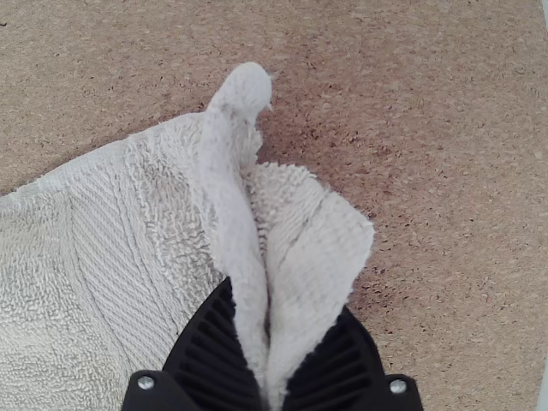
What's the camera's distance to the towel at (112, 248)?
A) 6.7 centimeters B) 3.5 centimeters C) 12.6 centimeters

C

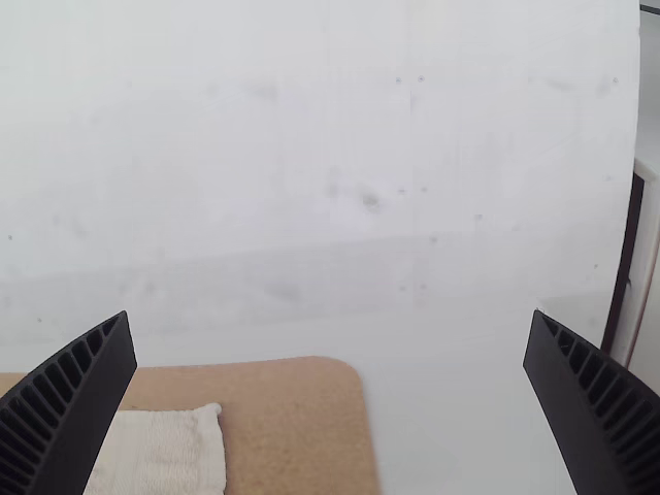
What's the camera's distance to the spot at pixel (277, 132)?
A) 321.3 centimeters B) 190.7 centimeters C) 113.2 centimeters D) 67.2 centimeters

D

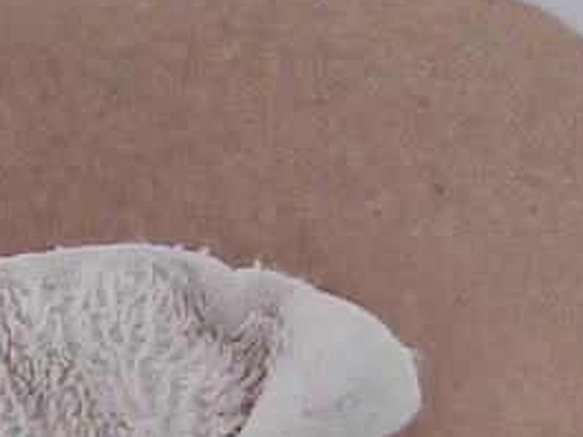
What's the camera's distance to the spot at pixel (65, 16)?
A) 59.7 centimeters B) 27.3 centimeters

B

